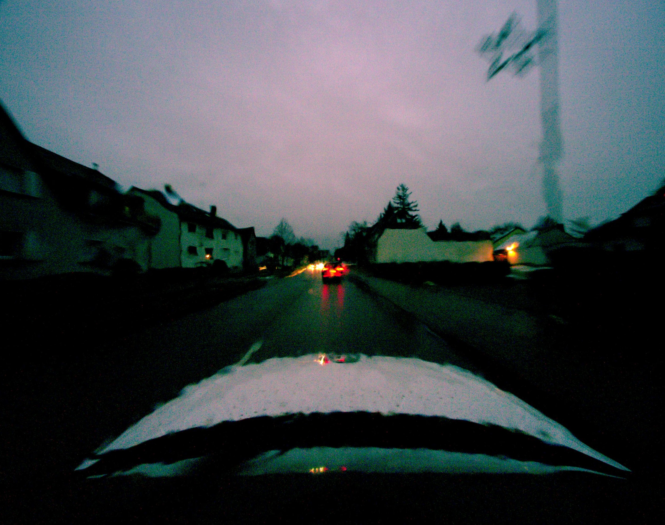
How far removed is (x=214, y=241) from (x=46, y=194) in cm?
2369

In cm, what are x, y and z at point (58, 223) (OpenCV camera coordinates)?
(-1412, -189, 1262)

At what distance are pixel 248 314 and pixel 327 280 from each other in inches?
494

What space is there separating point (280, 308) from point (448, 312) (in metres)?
5.22

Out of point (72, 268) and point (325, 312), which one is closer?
point (325, 312)

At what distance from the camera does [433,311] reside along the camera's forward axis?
7.37 m

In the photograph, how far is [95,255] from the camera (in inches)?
592

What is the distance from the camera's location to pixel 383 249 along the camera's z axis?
139 ft

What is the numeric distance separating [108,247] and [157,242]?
533 inches

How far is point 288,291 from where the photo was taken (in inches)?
529

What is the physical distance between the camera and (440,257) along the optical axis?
4170cm

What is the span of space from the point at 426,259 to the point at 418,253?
1742 millimetres

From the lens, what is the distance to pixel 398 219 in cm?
4305

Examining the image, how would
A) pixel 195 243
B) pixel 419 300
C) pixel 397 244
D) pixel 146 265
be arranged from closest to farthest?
pixel 419 300, pixel 146 265, pixel 195 243, pixel 397 244

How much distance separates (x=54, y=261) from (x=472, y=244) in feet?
154

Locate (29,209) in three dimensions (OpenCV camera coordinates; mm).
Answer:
(-14052, -2327, 11380)

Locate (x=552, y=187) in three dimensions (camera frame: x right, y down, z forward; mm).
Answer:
(4679, -1584, 5405)

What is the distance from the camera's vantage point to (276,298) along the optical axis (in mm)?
11293

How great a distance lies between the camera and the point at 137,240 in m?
18.4

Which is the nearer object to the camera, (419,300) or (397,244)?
(419,300)

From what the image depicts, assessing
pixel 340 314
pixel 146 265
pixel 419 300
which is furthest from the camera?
pixel 146 265

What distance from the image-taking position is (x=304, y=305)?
9034 millimetres
